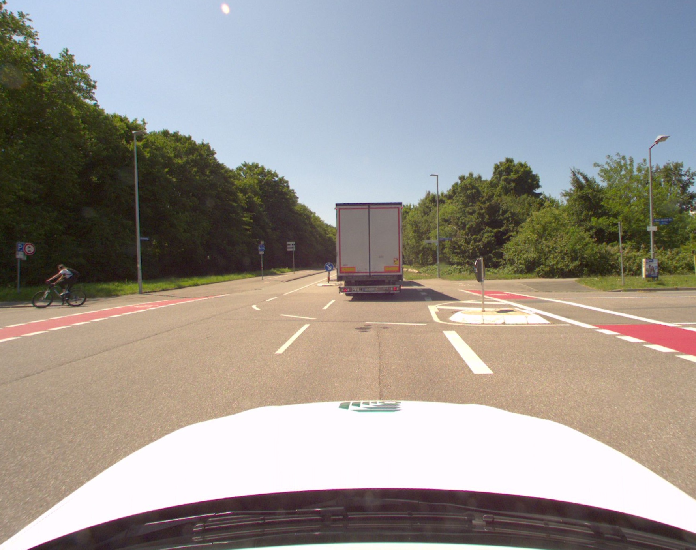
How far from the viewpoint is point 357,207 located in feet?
46.6

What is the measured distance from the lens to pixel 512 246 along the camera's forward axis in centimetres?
2756

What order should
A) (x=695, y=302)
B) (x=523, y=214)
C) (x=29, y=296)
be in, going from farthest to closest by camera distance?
(x=523, y=214) > (x=29, y=296) > (x=695, y=302)

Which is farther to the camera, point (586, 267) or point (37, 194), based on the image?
point (37, 194)

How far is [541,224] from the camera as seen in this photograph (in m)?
26.6

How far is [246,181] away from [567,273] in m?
50.7

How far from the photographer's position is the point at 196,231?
38.6m

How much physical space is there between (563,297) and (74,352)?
1480 centimetres

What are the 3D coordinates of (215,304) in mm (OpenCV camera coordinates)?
(-5061, 1099, 15089)

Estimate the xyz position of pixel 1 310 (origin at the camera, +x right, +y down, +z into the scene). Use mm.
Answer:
(-13968, 1386, 16255)

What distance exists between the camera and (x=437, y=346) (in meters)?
6.69

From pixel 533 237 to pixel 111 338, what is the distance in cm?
2496

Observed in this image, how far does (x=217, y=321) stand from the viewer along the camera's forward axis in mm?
10311

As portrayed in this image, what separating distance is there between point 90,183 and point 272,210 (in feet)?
120

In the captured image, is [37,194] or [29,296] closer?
[29,296]

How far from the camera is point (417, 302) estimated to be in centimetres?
1352

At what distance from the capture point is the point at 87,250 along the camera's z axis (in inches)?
1184

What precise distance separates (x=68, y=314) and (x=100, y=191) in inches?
1028

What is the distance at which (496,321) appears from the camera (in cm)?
869

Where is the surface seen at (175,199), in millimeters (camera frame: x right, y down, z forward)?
(-16965, -7442, 38375)

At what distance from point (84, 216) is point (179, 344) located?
30.4 metres

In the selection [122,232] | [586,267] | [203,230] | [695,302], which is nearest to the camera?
[695,302]
